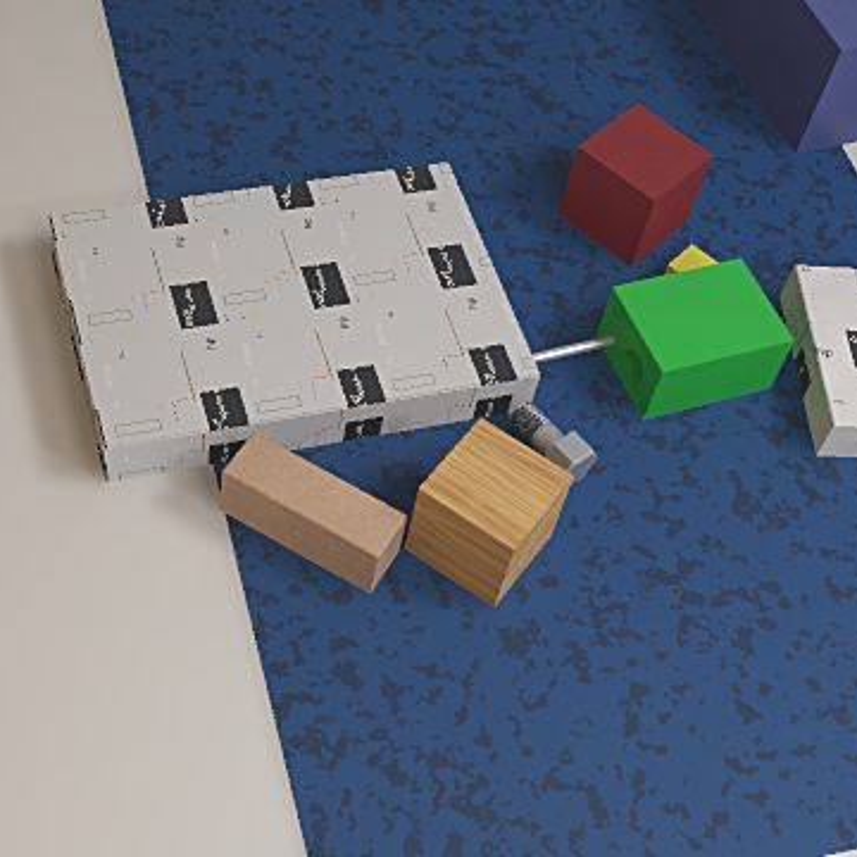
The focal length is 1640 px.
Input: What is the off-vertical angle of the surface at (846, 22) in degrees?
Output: 90
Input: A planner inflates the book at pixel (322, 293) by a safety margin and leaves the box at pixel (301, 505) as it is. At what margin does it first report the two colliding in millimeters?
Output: 8
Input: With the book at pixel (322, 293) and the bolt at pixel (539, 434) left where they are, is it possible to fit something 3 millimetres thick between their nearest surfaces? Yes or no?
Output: yes
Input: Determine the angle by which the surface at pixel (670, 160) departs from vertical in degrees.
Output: 90
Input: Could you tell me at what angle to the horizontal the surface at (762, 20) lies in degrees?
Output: 90
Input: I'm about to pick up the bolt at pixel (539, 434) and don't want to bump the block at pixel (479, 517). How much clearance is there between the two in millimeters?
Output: 21
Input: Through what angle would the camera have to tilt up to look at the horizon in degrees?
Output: 53
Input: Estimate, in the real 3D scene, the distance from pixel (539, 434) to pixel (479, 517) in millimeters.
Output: 94
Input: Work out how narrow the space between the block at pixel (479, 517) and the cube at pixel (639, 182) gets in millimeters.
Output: 186
